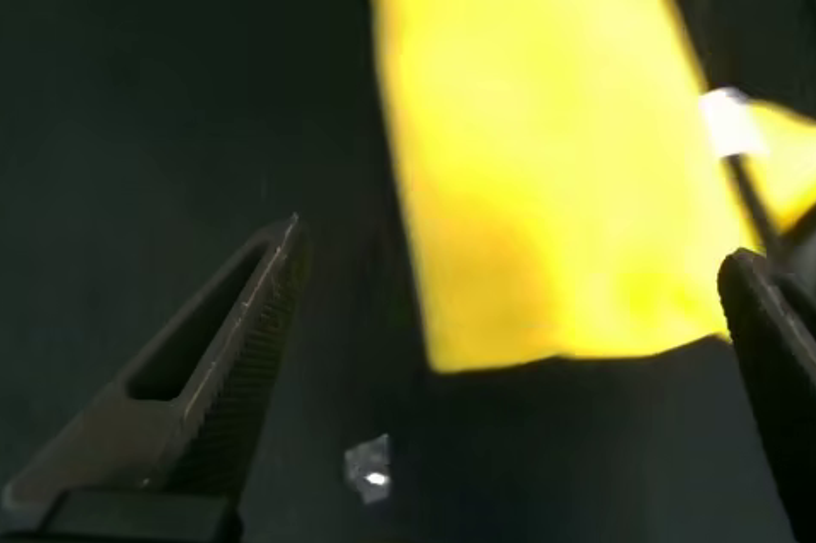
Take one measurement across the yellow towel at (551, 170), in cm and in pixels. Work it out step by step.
True span ≈ 11.6 cm
Endpoints: (401, 196), (709, 144)
Apparent span = √((709 - 401)² + (196 - 144)²) = 312 px
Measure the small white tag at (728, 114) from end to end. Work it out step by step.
True span ≈ 2.6 cm
Endpoints: (720, 89), (741, 153)
Apparent span = √((741 - 720)² + (153 - 89)²) = 67 px
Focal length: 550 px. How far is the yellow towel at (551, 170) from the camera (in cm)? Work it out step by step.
Distance = focal length · true span / apparent span = 550 · 11.6 / 312 = 20.4 cm
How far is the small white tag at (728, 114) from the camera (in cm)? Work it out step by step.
Distance = focal length · true span / apparent span = 550 · 2.6 / 67 = 21.3 cm
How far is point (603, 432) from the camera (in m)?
0.255
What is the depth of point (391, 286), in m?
0.220
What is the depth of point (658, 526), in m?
0.269
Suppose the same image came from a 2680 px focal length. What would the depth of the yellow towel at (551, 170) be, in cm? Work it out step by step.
Distance = focal length · true span / apparent span = 2680 · 11.6 / 312 = 99.6 cm
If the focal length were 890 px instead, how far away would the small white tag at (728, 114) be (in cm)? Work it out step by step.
Distance = focal length · true span / apparent span = 890 · 2.6 / 67 = 34.5 cm
